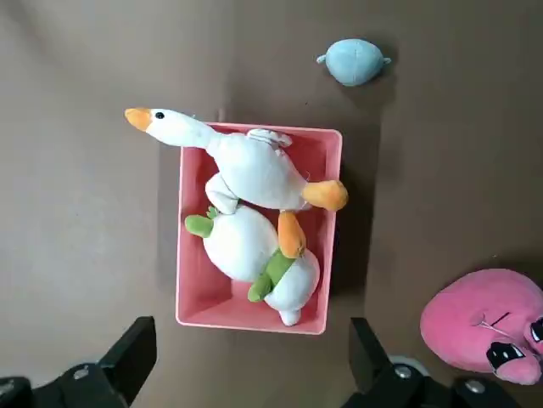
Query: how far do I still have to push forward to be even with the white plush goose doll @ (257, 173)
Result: Looks like 34.4 cm.
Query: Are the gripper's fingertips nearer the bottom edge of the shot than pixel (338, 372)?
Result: No.
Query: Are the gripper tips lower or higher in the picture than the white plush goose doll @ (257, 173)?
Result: The gripper tips are lower in the picture.
